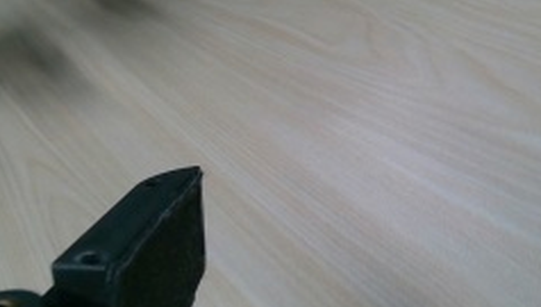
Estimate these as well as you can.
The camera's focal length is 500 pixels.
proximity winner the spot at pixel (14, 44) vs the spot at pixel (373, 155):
the spot at pixel (373, 155)
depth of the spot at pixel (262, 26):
12.1 in
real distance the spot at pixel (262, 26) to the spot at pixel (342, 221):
6.0 in
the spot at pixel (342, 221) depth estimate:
7.9 in
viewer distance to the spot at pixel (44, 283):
9.6 in
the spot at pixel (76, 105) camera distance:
13.0 in
